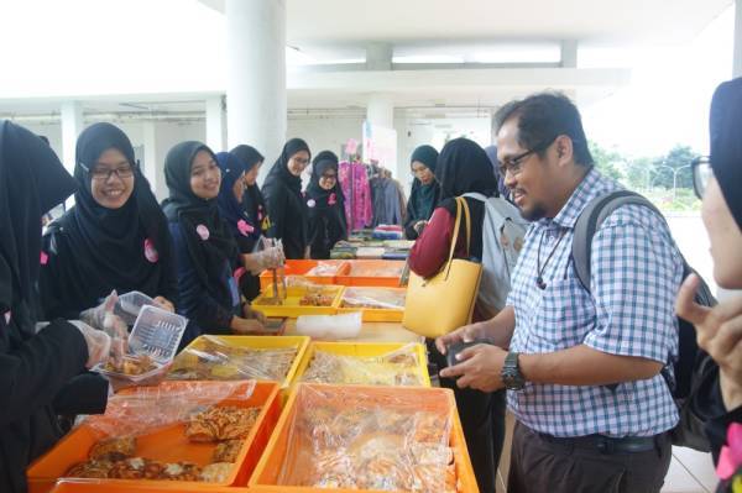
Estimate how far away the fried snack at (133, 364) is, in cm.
132.0
